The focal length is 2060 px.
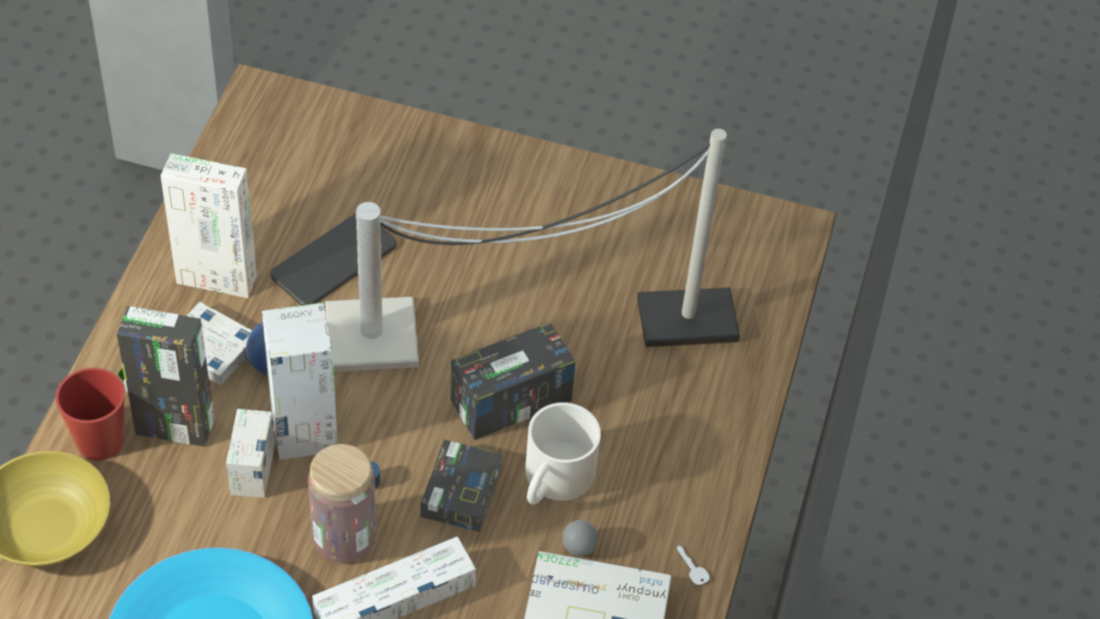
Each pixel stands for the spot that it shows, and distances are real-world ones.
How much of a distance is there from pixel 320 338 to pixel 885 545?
1342mm

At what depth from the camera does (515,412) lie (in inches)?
94.10

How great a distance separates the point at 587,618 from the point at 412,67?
1838mm

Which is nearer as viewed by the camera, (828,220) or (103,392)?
(103,392)

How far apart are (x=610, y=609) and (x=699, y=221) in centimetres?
45.7

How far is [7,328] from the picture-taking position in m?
3.439

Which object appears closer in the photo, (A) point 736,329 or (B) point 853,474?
(A) point 736,329

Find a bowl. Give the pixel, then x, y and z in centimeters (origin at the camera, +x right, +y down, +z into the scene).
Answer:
(49, 507), at (-55.9, 22.2, 230.2)

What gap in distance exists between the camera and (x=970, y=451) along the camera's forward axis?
3.385 meters

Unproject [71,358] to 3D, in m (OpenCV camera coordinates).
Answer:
(-0.793, 0.081, 3.408)

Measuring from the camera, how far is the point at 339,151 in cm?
266.0

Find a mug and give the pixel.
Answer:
[562,452]

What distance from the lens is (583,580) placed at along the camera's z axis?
2259 mm

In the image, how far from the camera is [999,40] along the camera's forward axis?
13.085 feet

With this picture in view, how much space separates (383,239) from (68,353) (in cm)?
105.0

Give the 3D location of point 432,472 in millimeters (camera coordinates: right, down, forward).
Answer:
(-133, 184, 2325)

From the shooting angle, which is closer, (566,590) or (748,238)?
(566,590)

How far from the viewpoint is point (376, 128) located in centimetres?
268.8

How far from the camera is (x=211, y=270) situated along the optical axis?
247.6cm
